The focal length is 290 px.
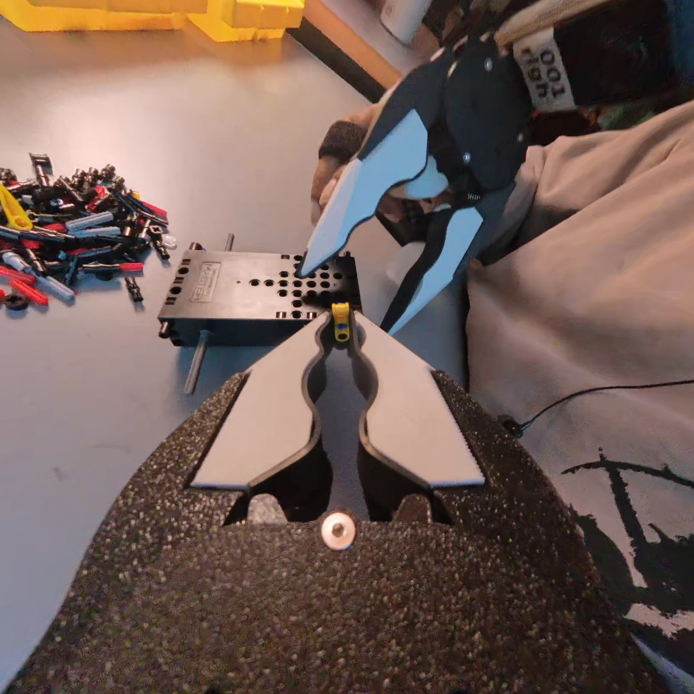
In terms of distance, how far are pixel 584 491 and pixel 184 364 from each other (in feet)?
0.857

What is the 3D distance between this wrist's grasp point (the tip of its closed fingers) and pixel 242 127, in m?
0.288

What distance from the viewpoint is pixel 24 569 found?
0.344 ft

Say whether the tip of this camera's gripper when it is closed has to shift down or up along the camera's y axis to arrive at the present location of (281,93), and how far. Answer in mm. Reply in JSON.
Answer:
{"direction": "up", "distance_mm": 325}

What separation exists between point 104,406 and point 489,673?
0.169m

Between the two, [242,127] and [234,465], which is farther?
[242,127]

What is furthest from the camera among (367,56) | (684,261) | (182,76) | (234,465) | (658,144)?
(367,56)

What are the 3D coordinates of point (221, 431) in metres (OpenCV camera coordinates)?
(-0.033, 0.022, 0.075)

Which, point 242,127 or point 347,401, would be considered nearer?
point 347,401

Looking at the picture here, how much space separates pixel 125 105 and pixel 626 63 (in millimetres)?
325

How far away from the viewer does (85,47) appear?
243mm

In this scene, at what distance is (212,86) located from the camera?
313 mm

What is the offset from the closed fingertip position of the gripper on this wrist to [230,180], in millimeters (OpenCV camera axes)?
(-104, -133, 106)

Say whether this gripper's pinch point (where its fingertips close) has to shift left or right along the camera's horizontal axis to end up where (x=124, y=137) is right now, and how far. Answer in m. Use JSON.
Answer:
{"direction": "left", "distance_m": 0.169}

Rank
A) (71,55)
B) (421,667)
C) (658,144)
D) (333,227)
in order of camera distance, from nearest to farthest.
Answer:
(421,667) → (333,227) → (71,55) → (658,144)

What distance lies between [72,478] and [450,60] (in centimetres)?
26.4

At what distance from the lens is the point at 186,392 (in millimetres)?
152

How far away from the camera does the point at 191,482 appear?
0.210 ft

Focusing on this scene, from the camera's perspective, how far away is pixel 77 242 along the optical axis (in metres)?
0.160

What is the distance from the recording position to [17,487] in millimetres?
113

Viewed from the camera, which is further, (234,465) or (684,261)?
(684,261)

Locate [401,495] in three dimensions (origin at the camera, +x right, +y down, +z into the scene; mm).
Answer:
(13, 36, 70)

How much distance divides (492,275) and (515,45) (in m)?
0.209

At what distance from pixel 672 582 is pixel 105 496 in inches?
11.11

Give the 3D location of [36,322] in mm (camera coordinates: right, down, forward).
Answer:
(-150, -12, 140)

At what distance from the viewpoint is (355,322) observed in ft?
0.408

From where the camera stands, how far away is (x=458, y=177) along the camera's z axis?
0.181 metres
